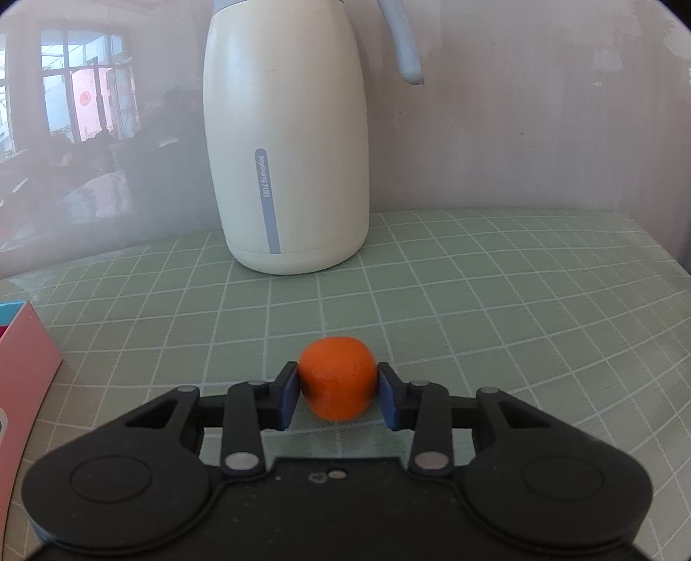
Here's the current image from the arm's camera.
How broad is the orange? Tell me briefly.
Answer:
0.030 metres wide.
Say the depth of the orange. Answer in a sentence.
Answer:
It's about 0.117 metres away.
